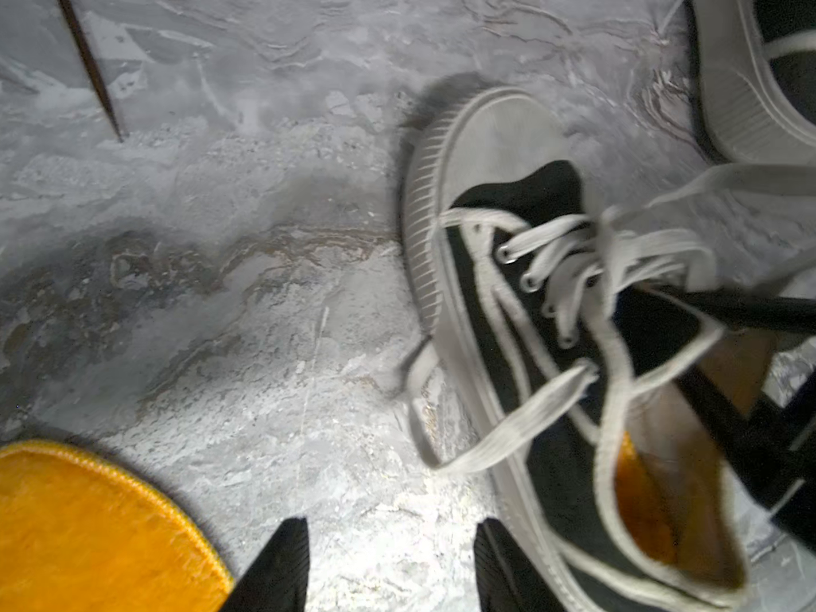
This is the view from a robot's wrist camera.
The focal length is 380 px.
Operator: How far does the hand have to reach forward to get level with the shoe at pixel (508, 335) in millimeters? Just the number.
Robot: 88
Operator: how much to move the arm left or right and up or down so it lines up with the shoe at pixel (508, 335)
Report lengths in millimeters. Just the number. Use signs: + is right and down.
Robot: (+51, -7)
